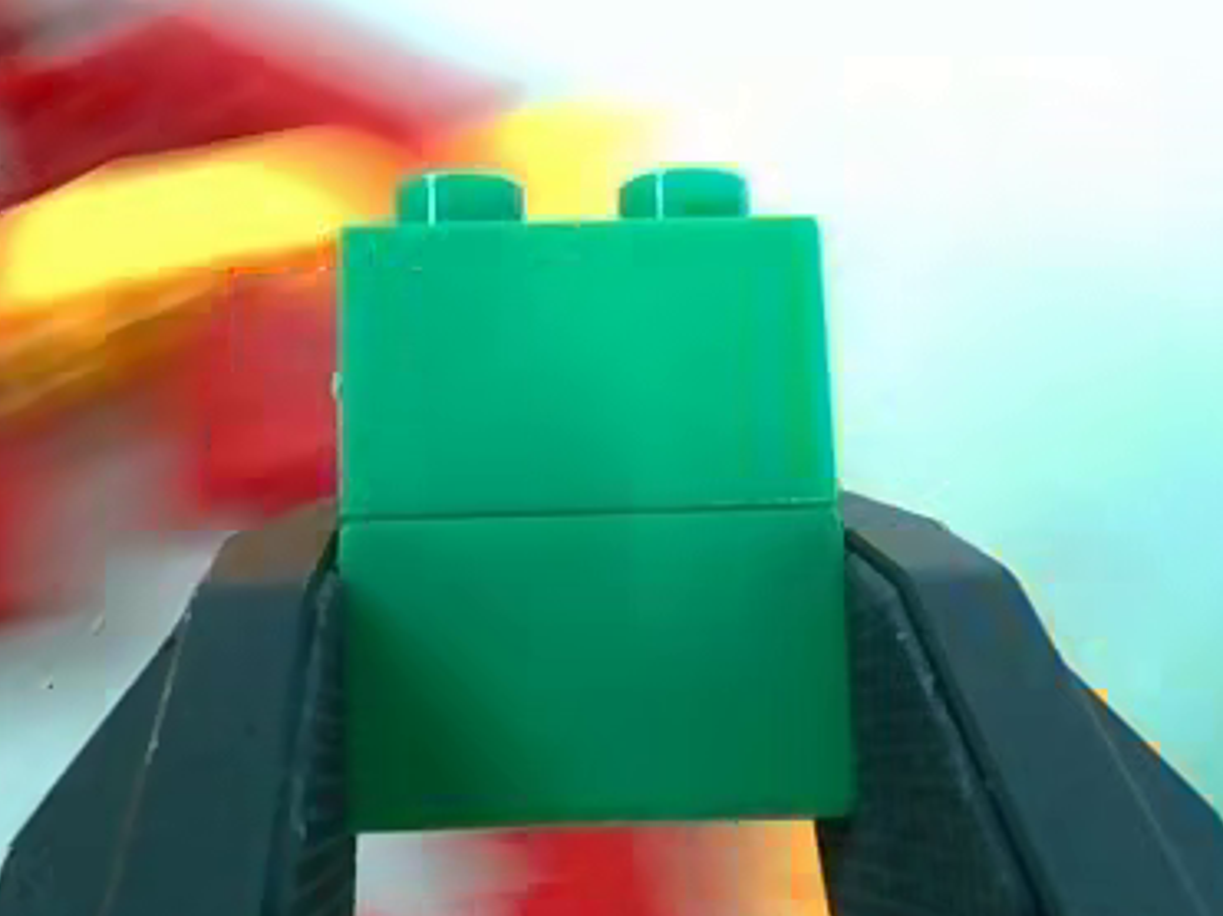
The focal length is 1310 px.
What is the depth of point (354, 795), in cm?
8.2
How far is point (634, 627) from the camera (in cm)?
8.3
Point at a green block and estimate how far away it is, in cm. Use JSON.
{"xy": [611, 663], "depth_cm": 8.3}
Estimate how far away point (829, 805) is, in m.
0.082
